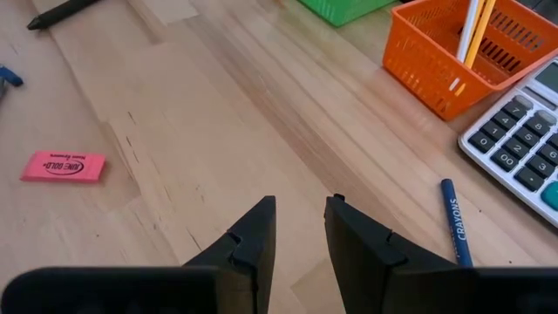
**Question:** Turn this picture through a half turn: is the blue crayon then on the left or right of it?
**Answer:** left

**Question:** To hold on to the pink eraser with a single half-width crop, which side should I cut away, left or right?
**Answer:** right

**Question:** If the photo were rotated 180 degrees, which side of the pink eraser would the blue crayon be on, left or right?
**Answer:** left

